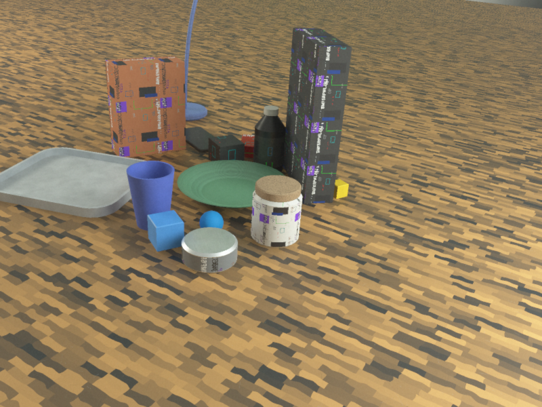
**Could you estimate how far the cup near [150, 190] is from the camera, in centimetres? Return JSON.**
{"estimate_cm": 85}

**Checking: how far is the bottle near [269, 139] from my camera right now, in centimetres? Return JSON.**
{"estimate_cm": 110}

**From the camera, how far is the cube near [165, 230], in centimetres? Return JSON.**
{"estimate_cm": 83}

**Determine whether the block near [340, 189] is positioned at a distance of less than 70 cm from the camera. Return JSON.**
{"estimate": false}

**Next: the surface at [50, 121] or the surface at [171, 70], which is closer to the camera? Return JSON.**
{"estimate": "surface at [171, 70]"}

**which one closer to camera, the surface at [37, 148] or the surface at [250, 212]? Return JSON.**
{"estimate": "surface at [250, 212]"}

